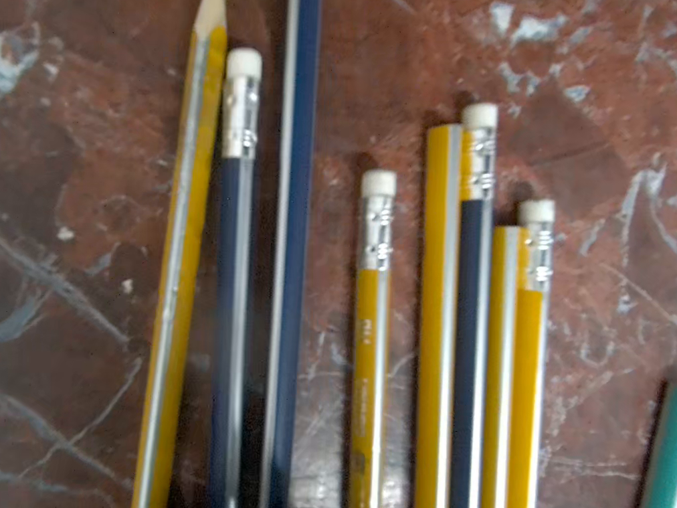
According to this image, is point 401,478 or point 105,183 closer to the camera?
point 105,183

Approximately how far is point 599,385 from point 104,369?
0.12 meters

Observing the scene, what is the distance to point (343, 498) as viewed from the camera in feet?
0.34

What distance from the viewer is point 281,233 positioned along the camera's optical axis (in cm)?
9.3

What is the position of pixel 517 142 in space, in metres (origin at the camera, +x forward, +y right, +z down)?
(0.118, 0.040, -0.024)

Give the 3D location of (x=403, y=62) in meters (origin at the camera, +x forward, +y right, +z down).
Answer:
(0.107, 0.013, -0.039)

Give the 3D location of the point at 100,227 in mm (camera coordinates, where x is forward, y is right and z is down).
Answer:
(83, -48, -5)

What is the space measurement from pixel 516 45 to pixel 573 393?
80 mm

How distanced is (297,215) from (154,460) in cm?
5.6

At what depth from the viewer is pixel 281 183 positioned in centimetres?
9.3

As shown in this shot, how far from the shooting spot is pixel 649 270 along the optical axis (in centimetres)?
13.3

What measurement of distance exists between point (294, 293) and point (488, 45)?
0.229 feet

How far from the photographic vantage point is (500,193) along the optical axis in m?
0.12

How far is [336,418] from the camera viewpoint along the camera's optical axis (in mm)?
103

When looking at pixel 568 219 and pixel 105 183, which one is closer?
pixel 105 183

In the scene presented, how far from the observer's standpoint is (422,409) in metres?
0.11

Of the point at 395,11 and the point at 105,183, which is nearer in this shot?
the point at 105,183

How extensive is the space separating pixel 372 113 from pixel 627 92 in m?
0.07

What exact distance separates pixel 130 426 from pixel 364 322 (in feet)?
0.18

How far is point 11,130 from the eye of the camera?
3.02 inches

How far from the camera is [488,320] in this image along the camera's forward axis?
0.11 metres
